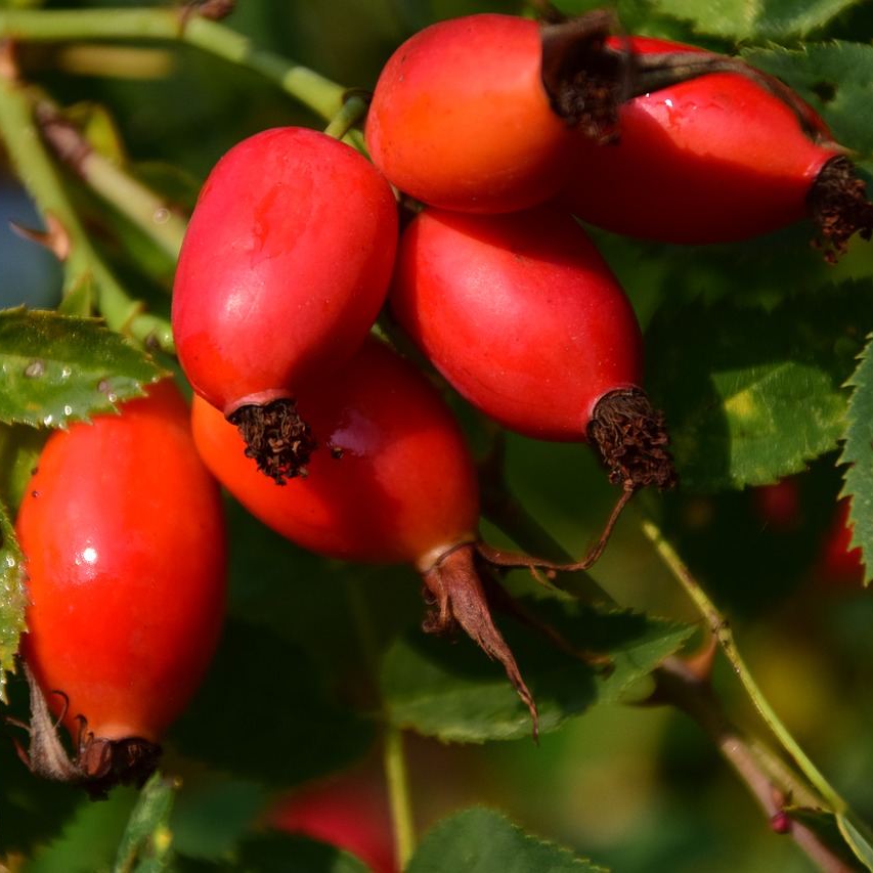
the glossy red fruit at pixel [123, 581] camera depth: 0.105 metres
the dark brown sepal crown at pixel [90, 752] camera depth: 0.107 metres
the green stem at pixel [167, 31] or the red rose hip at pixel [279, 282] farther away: the green stem
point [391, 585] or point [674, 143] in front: point [674, 143]
